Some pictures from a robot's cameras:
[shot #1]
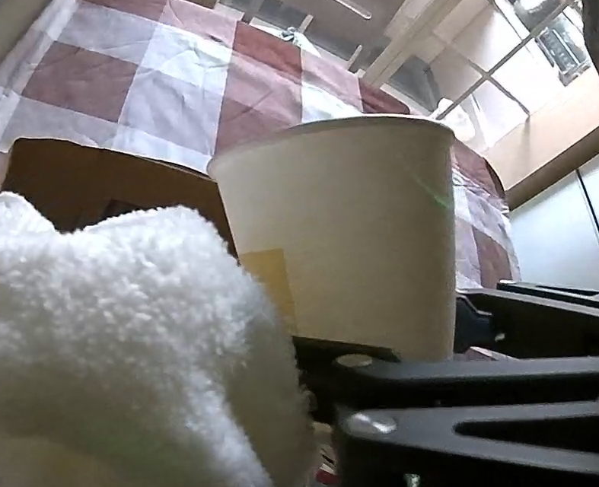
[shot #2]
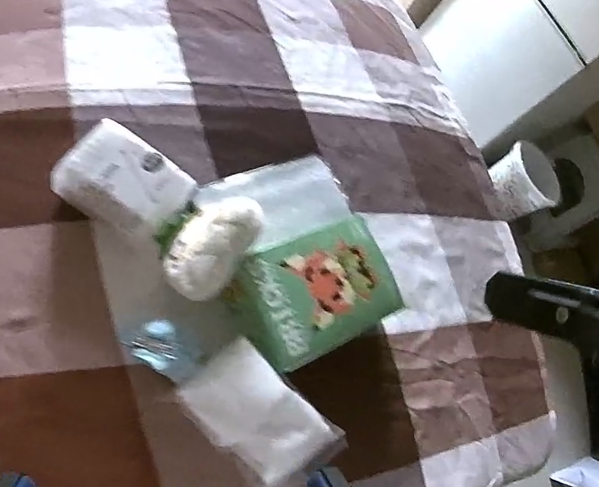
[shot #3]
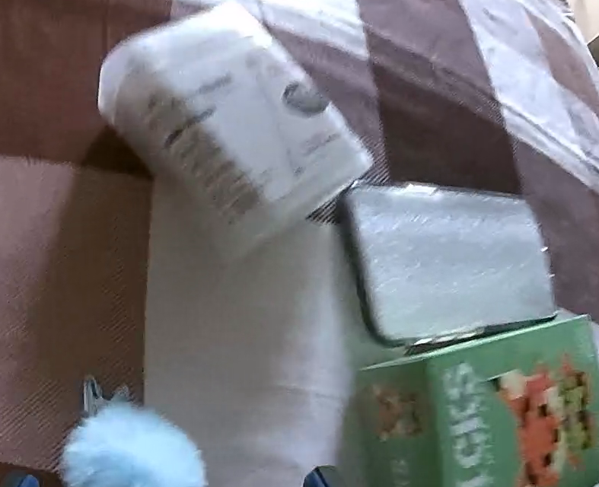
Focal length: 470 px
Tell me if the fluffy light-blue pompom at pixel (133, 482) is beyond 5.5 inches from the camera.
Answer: No
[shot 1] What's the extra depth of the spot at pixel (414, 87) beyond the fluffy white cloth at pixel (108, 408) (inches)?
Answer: 99.2
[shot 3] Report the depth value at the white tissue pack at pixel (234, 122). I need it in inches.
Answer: 5.6
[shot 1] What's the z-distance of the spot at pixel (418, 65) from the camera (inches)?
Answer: 111.2
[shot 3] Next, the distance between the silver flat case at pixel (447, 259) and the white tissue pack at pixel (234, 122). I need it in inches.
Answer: 4.5
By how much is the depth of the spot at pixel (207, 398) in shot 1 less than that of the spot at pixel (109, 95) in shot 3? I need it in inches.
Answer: 3.0
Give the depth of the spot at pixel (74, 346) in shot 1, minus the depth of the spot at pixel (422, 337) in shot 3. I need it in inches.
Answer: -4.9
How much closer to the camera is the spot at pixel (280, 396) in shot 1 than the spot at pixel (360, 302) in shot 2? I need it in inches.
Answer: 9.5
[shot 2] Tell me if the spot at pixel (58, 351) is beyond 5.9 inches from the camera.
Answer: Yes
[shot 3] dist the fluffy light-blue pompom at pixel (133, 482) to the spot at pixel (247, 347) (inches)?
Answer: 2.6
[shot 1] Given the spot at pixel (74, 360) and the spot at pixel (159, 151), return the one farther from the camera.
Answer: spot at pixel (159, 151)
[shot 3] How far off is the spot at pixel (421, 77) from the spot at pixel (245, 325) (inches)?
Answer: 7.2
